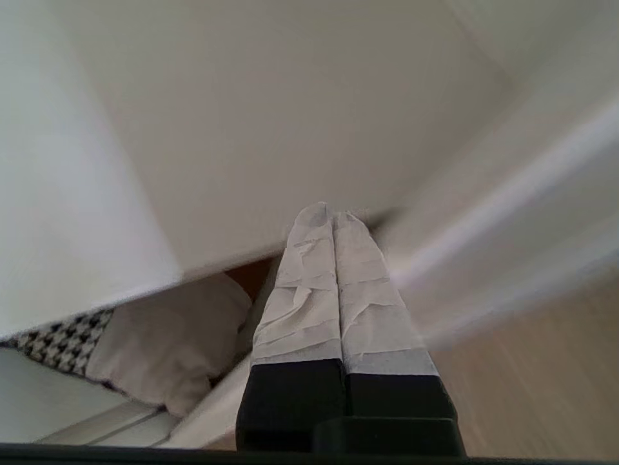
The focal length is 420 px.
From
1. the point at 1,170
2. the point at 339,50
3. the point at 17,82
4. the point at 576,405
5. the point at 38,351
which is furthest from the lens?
the point at 576,405

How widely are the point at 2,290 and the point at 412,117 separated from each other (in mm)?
405

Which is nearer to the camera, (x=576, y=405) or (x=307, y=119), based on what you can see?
(x=307, y=119)

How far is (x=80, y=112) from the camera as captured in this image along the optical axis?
13.17 inches

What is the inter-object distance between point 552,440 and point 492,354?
21.8 cm

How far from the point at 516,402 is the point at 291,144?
925 mm

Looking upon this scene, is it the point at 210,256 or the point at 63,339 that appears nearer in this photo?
the point at 210,256

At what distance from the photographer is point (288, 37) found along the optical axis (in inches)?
18.21

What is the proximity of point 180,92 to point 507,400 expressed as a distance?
39.09 inches

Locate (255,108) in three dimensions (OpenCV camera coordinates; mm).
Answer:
(-53, -118, 401)

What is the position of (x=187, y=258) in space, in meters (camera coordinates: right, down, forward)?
(-0.089, 0.019, 0.303)

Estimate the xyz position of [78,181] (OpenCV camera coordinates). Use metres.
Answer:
(-0.171, -0.038, 0.303)

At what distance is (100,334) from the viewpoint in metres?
0.572

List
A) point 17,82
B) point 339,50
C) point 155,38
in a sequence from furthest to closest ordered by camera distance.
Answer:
point 339,50
point 155,38
point 17,82

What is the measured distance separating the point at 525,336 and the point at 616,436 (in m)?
0.307

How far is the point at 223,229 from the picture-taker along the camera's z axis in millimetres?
326

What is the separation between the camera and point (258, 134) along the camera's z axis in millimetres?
386

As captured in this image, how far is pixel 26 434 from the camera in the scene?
0.569 m

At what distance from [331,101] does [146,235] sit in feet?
0.790

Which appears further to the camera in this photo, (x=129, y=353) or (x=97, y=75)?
(x=129, y=353)

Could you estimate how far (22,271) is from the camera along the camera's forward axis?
10.10 inches

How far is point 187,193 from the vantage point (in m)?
0.331

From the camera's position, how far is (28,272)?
25.7 centimetres
